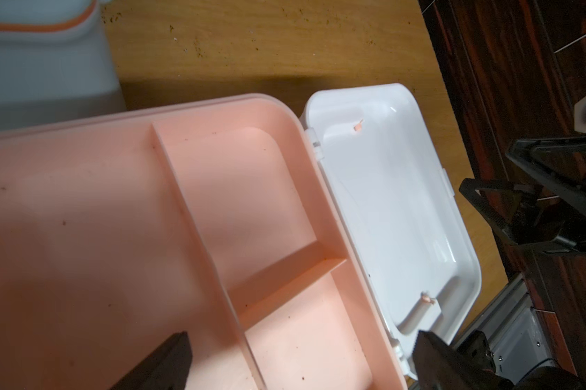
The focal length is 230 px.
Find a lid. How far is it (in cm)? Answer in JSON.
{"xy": [386, 177], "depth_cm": 22.7}
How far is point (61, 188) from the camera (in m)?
0.10
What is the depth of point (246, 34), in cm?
29.5
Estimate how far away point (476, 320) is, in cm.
41.8
